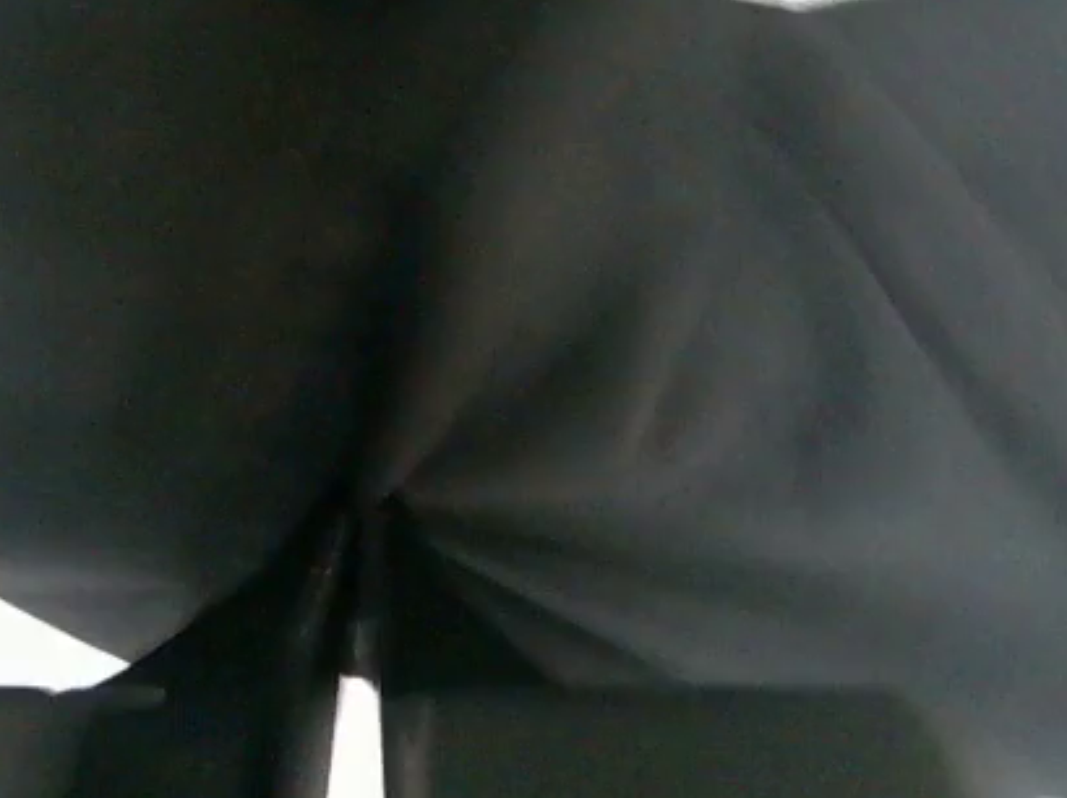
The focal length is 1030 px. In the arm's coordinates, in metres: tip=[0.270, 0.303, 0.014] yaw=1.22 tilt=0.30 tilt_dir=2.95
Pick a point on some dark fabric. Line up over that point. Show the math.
Dark fabric: pixel (110, 147)
Going straight down, the gripper lands at: (361, 496)
Offset right in the picture ~ -0.027 m
Offset up in the picture ~ 0.055 m
Picture right, in the arm's axes = (cos(yaw), sin(yaw)) = (cos(1.22), sin(1.22)) = (0.344, 0.939)
Picture up, in the arm's axes = (-sin(yaw), cos(yaw)) = (-0.939, 0.344)
Move = offset right * picture right + offset up * picture up = -0.027 * (0.344, 0.939) + 0.055 * (-0.939, 0.344) = (-0.061, -0.006) m
Target = tip + move = (0.270, 0.303) + (-0.061, -0.006) = (0.209, 0.297) m
Distance to move = sqrt((-0.061)**2 + (-0.006)**2) = 0.061 m
Lined up before the move (within 0.02 m)? 0.061 >= 0.02, so no
